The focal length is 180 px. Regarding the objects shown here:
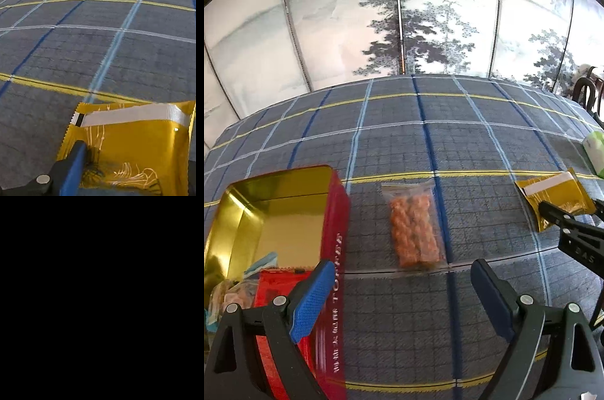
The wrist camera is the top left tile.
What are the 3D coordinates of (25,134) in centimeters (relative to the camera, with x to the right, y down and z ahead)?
(-6.2, 3.1, 14.4)

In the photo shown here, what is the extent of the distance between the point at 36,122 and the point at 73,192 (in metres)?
0.084

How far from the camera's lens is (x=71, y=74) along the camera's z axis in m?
0.182

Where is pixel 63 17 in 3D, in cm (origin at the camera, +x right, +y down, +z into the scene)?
(-6.0, -13.0, 27.1)

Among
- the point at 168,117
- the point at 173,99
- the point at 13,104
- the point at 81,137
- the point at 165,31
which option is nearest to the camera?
the point at 168,117

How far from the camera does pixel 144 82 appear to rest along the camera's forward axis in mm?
162

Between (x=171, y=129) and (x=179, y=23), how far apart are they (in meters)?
0.199

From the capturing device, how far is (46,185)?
2.87 inches

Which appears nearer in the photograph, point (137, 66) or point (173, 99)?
point (173, 99)

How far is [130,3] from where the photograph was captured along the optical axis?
0.278 m

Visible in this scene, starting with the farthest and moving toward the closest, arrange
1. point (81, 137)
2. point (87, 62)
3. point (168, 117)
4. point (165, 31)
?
point (165, 31) > point (87, 62) > point (81, 137) > point (168, 117)

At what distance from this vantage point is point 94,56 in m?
0.194

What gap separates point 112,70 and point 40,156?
0.105 metres

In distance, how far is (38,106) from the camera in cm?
16.2

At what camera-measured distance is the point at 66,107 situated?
0.156m

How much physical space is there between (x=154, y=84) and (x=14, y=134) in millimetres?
134

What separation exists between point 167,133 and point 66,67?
13.3 cm

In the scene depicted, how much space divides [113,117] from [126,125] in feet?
0.038

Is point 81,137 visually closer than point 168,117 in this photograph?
No

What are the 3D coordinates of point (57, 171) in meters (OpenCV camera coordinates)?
(-0.021, 0.036, 0.083)

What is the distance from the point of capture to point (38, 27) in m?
0.262

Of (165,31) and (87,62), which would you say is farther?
(165,31)

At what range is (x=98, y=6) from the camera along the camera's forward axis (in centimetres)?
28.2
